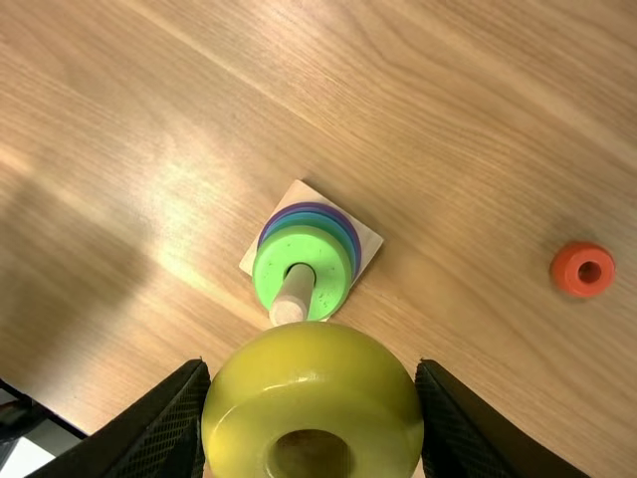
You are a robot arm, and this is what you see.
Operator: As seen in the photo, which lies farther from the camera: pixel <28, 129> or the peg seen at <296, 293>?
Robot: Pixel <28, 129>, by depth.
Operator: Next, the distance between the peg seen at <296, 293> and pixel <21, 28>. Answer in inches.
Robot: approx 13.5 in
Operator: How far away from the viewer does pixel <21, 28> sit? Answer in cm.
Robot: Looks like 31.1 cm.
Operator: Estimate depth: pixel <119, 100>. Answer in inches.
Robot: Roughly 12.4 in from the viewpoint.
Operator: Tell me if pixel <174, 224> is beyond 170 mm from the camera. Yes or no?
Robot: yes
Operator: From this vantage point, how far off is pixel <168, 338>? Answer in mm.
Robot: I'd estimate 336 mm.
